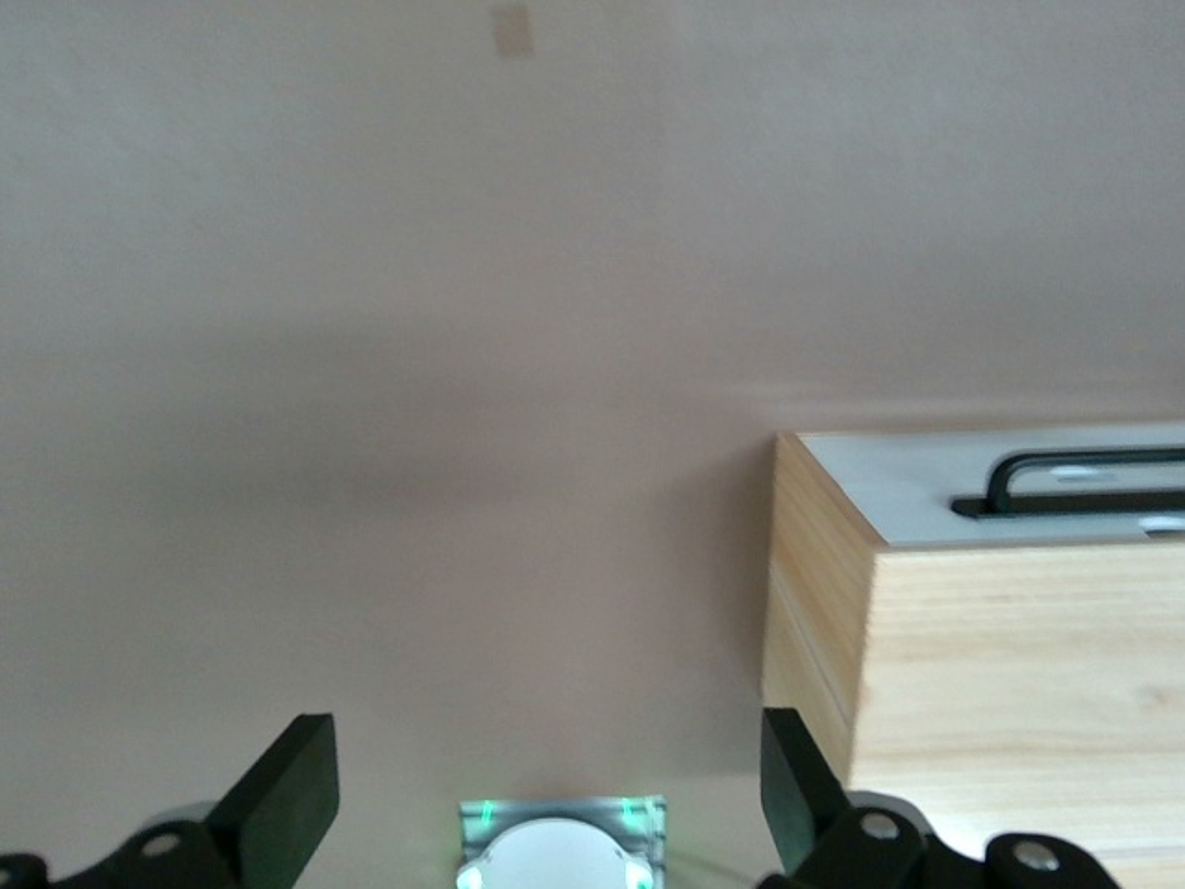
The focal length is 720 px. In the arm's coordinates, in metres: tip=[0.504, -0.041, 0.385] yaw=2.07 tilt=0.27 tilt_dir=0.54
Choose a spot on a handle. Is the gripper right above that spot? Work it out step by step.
Handle: pixel (1002, 500)
Going straight down, the gripper lands at: (576, 351)
Error right in the picture ≈ 0.239 m
Error up in the picture ≈ -0.054 m
Picture right, in the arm's axes = (cos(yaw), sin(yaw)) = (cos(2.07), sin(2.07)) = (-0.479, 0.878)
Picture up, in the arm's axes = (-sin(yaw), cos(yaw)) = (-0.878, -0.479)
Move = error right · picture right + error up · picture up = 0.239 · (-0.479, 0.878) + (-0.054) · (-0.878, -0.479) = (-0.067, 0.236) m
New position = tip + move = (0.504, -0.041) + (-0.067, 0.236) = (0.437, 0.195) m
Length of the move = √((-0.067)² + 0.236²) = 0.245 m
Lined up (within 0.02 m)? 0.245 ≥ 0.02, so no
